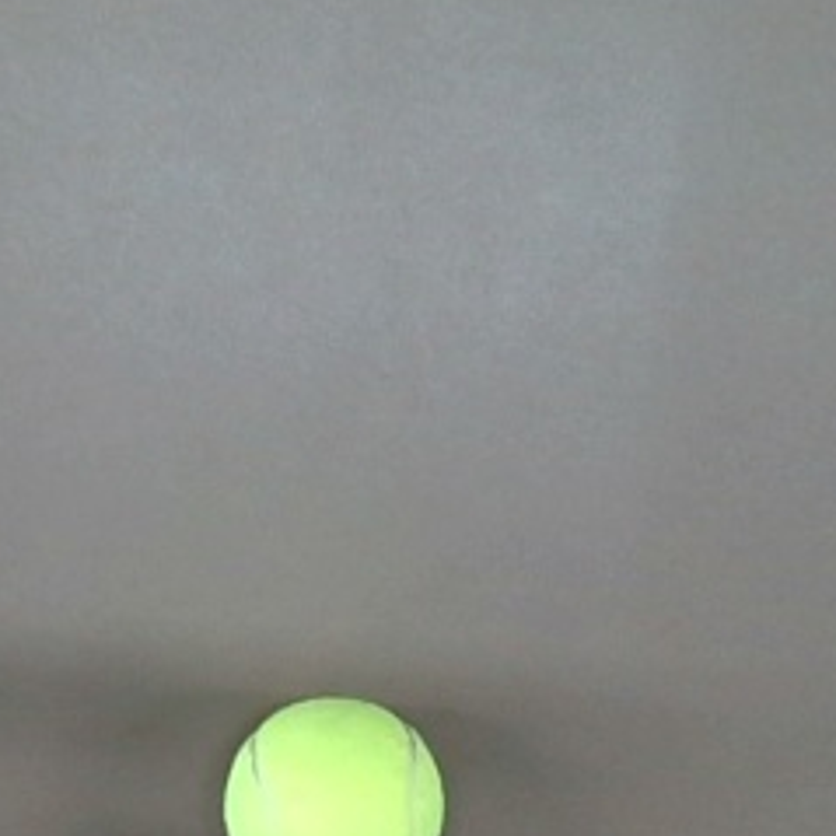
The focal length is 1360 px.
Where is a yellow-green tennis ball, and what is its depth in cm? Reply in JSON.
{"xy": [334, 802], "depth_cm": 39.0}
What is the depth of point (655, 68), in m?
0.401
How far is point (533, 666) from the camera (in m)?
0.430
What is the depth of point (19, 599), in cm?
43.2
